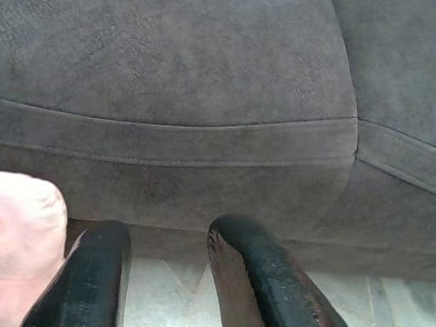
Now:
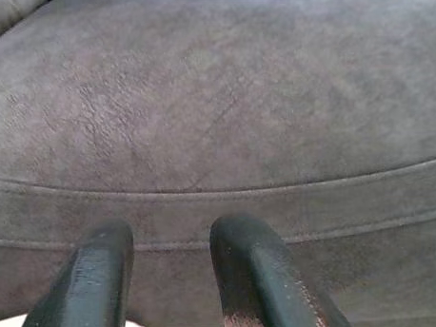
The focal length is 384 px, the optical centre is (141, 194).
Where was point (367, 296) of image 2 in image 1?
[176, 210]
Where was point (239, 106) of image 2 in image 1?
[104, 51]
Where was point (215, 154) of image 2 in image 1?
[77, 85]
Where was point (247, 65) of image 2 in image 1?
[122, 17]
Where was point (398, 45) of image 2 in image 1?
[239, 32]
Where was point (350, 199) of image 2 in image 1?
[169, 140]
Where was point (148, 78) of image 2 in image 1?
[39, 5]
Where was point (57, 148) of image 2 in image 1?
out of view
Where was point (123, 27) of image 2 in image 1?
out of view
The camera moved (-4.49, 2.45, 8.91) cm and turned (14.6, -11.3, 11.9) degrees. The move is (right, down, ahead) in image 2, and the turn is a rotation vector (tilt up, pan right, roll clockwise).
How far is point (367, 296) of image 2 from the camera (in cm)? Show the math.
In image 1: (176, 210)
Lens distortion: small
With the camera's turn undone = (176, 210) rotated by (-14.6, 11.3, -11.9) degrees = (271, 297)
Parallax in x = 271 - 367 = -96 px
Pixels from centre = 271 - 141 = 130 px
Depth = (focal length * move right - pixels from centre * move ahead) / parallax = (384 * (-4.49) - 130 * 8.91) / (-96) = (-1724.16 - 1158.3) / (-96) = -2882.46 / (-96) = 30.0 cm
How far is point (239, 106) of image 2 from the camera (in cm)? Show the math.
In image 1: (104, 51)
Lens distortion: small
With the camera's turn undone = (104, 51) rotated by (-14.6, 11.3, -11.9) degrees = (163, 157)
Parallax in x = 163 - 239 = -76 px
Pixels from centre = 163 - 141 = 22 px
Depth = (focal length * move right - pixels from centre * move ahead) / parallax = (384 * (-4.49) - 22 * 8.91) / (-76) = (-1724.16 - 196.02) / (-76) = -1920.18 / (-76) = 25.3 cm
